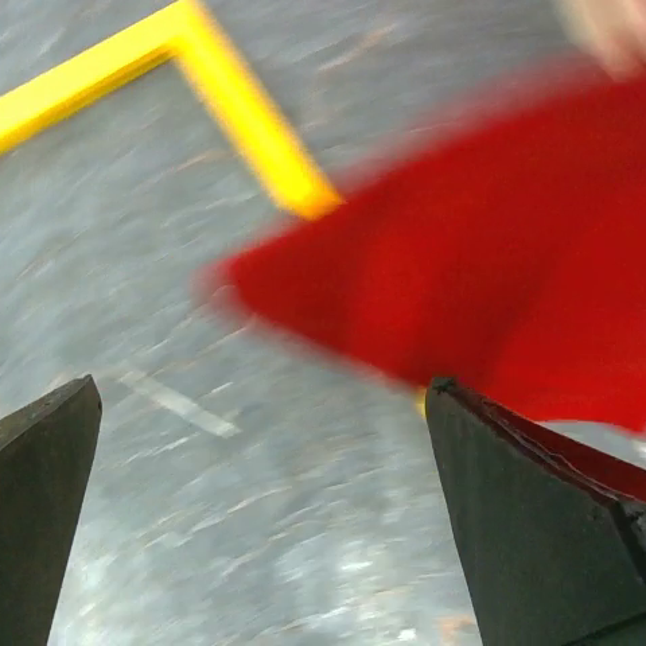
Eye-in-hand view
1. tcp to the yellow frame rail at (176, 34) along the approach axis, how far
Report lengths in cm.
26.1cm
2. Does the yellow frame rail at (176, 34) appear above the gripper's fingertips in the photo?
Yes
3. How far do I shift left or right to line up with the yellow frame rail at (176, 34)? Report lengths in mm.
Left: 51mm
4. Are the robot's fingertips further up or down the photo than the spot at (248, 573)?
Up
